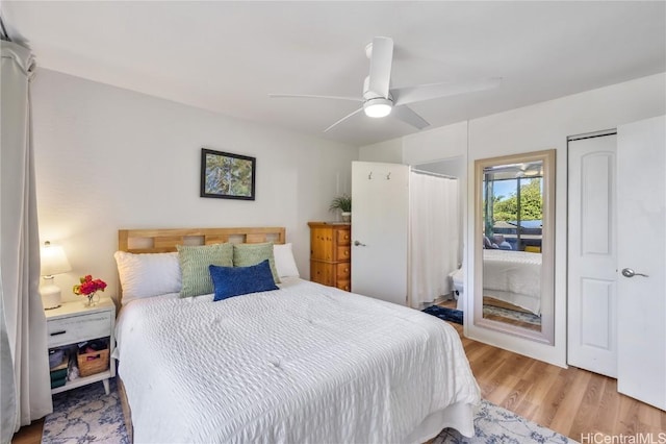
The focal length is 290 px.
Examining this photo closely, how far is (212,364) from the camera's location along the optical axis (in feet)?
4.21

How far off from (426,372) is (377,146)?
3329mm

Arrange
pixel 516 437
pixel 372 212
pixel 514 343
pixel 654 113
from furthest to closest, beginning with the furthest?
1. pixel 372 212
2. pixel 514 343
3. pixel 654 113
4. pixel 516 437

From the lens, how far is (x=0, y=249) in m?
1.63

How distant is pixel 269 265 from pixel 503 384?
2218 millimetres

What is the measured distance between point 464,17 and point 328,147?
8.64ft

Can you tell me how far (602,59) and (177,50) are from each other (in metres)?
2.90

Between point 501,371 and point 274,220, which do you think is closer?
point 501,371

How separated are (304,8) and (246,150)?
197 cm

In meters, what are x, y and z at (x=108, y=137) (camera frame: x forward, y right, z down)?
(2.46, -1.90, -0.72)

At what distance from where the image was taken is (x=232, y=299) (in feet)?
7.37

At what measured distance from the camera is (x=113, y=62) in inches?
81.8

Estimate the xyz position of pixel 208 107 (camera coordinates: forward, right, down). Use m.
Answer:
(2.93, -1.26, -1.15)

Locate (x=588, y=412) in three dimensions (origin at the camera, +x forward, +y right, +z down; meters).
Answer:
(2.01, 1.78, 1.32)

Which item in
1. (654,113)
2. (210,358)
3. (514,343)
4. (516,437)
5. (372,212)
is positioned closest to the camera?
(210,358)

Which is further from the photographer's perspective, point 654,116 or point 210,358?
point 654,116

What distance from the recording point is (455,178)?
4672 mm

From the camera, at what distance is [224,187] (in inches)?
122

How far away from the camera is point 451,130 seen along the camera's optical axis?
3.43m

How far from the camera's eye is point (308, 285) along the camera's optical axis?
2.75 meters

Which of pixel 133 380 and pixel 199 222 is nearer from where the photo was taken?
pixel 133 380

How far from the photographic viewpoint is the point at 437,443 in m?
1.72

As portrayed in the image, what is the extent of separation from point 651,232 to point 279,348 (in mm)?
2676
